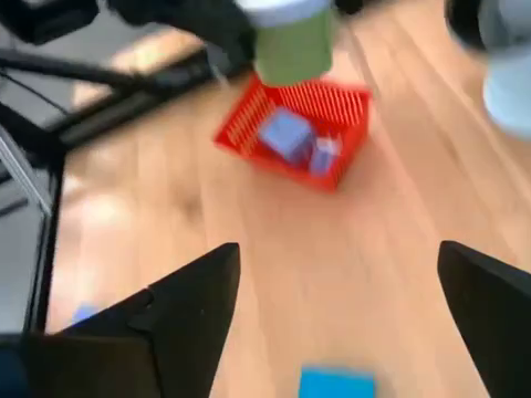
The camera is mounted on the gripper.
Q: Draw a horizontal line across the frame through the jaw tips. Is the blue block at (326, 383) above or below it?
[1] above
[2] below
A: 2
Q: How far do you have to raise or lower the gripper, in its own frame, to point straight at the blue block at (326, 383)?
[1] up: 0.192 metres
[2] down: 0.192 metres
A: 2
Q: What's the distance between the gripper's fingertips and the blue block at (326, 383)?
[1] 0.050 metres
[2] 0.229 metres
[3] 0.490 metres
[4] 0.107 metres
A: 2
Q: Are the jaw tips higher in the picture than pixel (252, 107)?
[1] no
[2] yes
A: 1
